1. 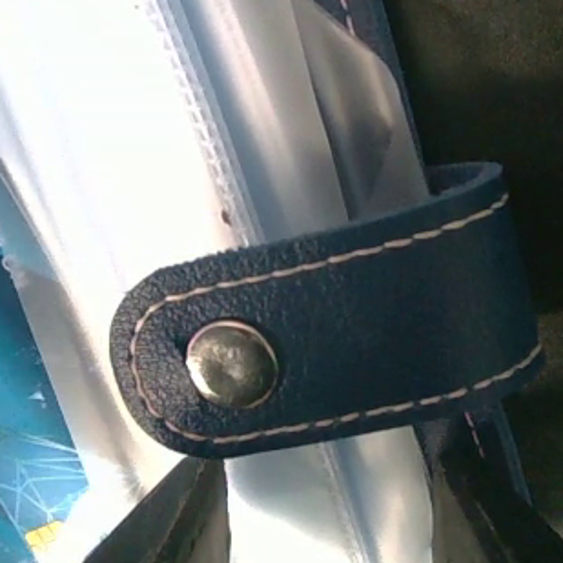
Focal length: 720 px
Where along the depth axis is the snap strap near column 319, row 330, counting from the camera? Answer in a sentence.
The snap strap near column 319, row 330 is at a depth of 6.9cm.

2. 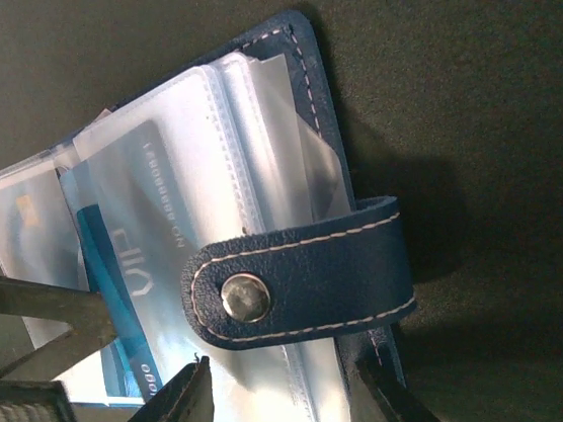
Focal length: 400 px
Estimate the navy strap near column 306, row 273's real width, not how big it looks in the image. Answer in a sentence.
The width across the navy strap near column 306, row 273 works out to 2.1cm.

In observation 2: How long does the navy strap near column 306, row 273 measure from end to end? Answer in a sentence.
The longest visible dimension of the navy strap near column 306, row 273 is 4.4cm.

